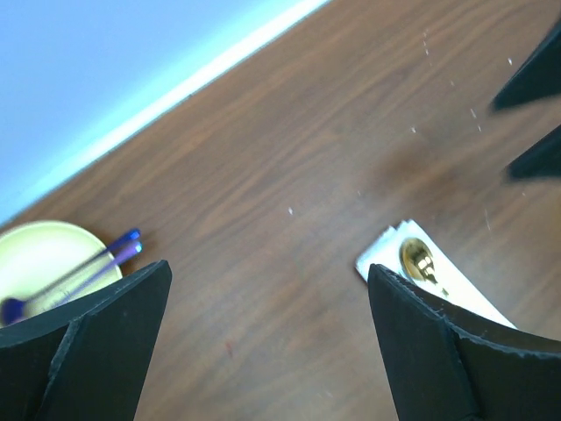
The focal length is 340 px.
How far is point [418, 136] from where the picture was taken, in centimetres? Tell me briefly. That's 44.0 cm.
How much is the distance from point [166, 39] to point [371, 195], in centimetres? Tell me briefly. Straight line: 30.5 cm.
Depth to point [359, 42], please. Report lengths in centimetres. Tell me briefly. The depth is 46.6 cm.
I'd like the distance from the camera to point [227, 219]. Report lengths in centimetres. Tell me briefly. I'd say 42.6 cm.
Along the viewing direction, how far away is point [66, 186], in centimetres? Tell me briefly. Roughly 43.8 cm from the viewpoint.
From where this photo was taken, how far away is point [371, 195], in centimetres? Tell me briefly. That's 42.8 cm.
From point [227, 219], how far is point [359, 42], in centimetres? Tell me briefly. Somewhere around 30.1 cm.
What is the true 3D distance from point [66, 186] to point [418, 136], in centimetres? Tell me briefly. Roughly 46.1 cm in a straight line.
